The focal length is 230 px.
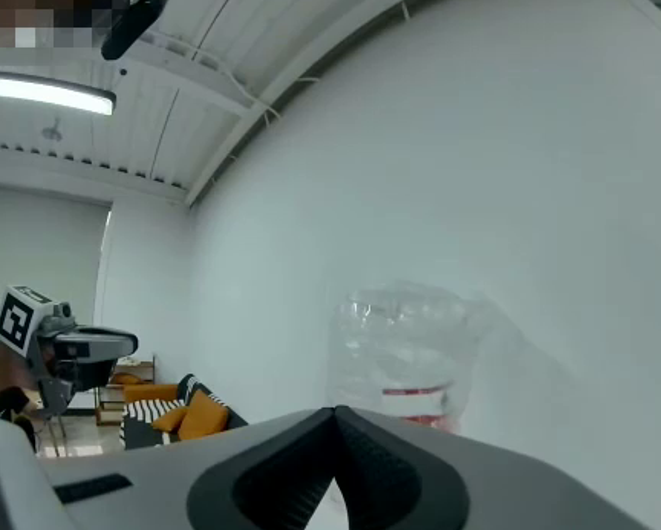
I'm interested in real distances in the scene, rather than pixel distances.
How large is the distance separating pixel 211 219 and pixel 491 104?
7.388 ft

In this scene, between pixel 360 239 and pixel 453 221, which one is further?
pixel 360 239

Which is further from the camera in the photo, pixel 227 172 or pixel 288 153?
pixel 227 172

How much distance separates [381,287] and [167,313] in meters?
2.722

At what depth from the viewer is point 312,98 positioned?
1.229 metres

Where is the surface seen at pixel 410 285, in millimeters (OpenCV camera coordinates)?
(209, 51, 579)

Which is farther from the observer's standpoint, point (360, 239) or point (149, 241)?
point (149, 241)

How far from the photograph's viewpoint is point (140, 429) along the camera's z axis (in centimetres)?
111.0

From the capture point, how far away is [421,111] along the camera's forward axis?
671 millimetres

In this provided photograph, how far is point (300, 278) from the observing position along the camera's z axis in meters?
0.932

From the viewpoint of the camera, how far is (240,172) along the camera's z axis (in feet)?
5.933

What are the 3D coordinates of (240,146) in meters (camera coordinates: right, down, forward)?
(-0.806, -1.090, 1.973)

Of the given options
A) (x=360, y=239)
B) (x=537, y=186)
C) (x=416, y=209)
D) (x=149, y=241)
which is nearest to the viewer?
(x=537, y=186)

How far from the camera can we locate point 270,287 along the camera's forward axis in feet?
3.576

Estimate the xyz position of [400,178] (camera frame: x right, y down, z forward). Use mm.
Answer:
(208, -266, 678)

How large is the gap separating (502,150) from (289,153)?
105.5 cm

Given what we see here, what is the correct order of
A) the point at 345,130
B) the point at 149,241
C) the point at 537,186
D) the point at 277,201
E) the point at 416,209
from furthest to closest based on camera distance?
the point at 149,241 > the point at 277,201 > the point at 345,130 > the point at 416,209 > the point at 537,186

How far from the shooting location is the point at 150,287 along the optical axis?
7.629 ft

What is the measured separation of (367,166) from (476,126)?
1.211 feet

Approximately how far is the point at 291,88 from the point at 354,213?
4.170 ft

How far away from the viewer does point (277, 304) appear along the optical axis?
1.017m

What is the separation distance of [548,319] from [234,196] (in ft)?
6.405

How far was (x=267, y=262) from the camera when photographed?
1.158 meters
